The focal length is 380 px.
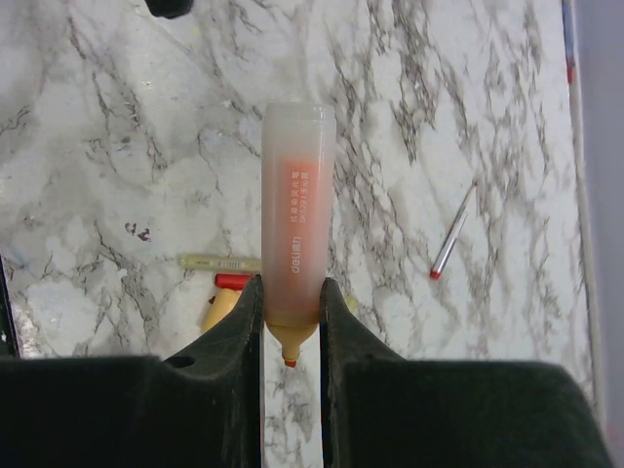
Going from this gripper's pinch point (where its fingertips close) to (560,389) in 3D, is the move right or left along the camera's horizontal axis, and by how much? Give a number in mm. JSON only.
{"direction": "right", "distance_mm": 27}

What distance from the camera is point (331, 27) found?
14.96 inches

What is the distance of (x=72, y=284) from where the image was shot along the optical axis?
281 mm

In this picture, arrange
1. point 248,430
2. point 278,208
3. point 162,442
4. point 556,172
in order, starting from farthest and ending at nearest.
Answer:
point 556,172 → point 278,208 → point 248,430 → point 162,442

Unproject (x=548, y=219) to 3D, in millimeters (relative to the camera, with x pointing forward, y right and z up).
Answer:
(547, 337, 24)

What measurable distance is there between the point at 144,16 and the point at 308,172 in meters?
0.28

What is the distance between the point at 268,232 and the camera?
0.13 meters

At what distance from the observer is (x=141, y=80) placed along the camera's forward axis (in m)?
0.30

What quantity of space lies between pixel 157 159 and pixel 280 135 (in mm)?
224

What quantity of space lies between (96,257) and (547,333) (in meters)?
0.58

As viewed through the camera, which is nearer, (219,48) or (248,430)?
(248,430)

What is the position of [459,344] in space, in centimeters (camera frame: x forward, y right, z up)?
(46.5, 17.7, -13.2)

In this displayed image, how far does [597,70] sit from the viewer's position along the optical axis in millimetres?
574

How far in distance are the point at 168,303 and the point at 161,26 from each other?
225 mm

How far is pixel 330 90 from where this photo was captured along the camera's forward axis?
380 mm

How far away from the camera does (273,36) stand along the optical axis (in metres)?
0.35

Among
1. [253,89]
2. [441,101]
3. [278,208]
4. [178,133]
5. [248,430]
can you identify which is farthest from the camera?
[441,101]

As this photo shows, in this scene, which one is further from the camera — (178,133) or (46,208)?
(178,133)

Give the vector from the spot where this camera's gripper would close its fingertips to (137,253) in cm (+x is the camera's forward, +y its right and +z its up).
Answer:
(15.2, -13.4, 0.6)

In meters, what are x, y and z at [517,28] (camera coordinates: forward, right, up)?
(0.513, 0.275, 0.283)

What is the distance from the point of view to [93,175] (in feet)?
0.94

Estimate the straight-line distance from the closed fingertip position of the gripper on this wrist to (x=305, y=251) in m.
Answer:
0.03

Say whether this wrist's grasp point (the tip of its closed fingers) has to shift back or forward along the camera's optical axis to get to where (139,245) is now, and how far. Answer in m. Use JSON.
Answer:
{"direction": "forward", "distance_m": 0.152}

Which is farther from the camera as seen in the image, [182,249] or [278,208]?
[182,249]

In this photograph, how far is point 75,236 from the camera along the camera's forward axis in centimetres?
28.1

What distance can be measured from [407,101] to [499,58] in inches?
7.00

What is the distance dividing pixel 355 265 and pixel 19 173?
0.29 meters
